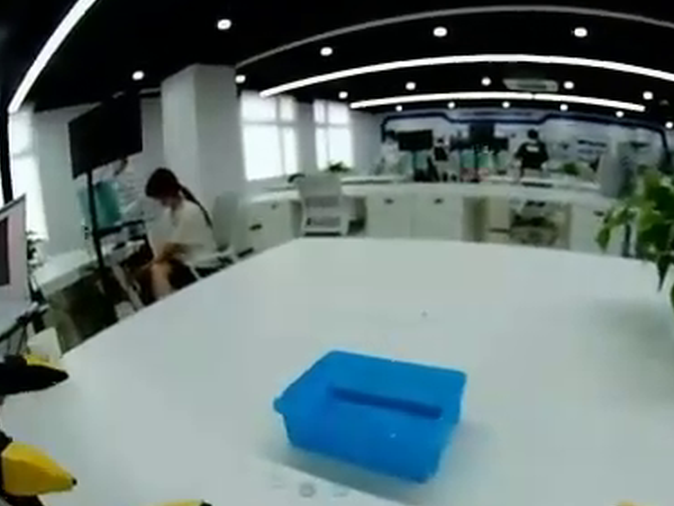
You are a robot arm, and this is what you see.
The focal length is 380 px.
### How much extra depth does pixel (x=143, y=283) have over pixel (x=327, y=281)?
133 cm

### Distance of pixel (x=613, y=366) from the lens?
40 cm

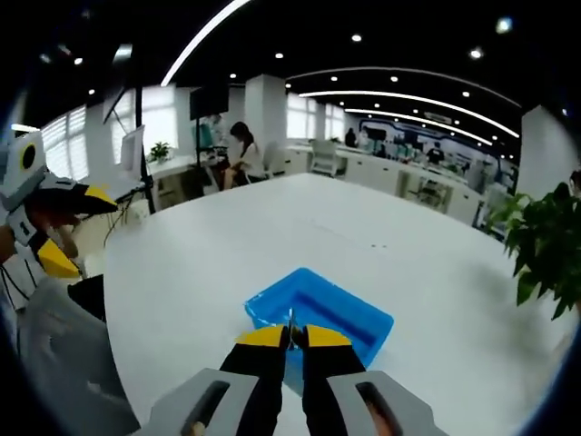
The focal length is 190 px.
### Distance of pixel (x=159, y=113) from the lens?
274 cm

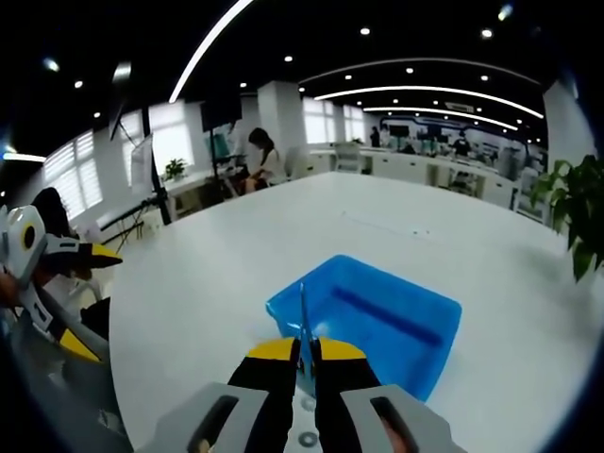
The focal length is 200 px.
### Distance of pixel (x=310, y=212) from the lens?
55 cm

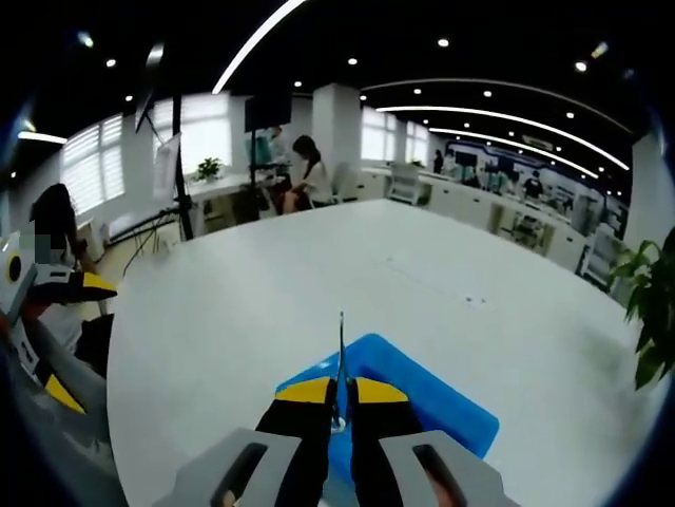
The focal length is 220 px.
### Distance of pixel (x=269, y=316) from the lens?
32 cm

